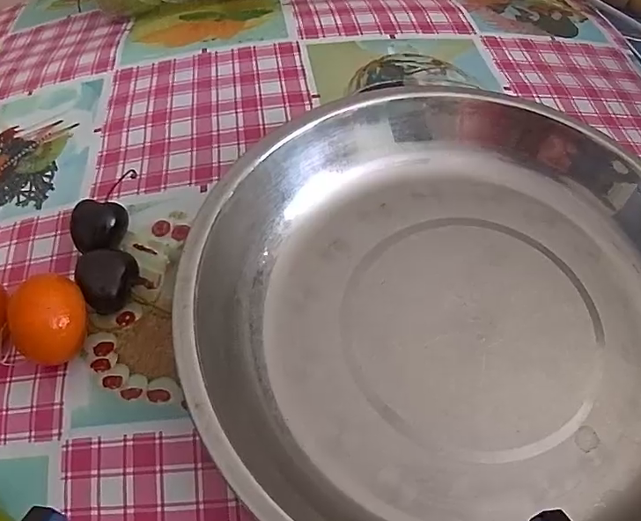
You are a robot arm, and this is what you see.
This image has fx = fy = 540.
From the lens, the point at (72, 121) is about 0.305 m away.
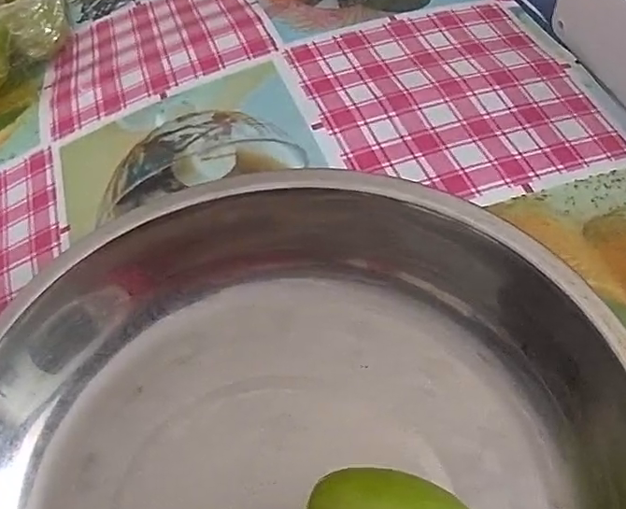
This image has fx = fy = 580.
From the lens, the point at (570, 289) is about 0.153 m away.
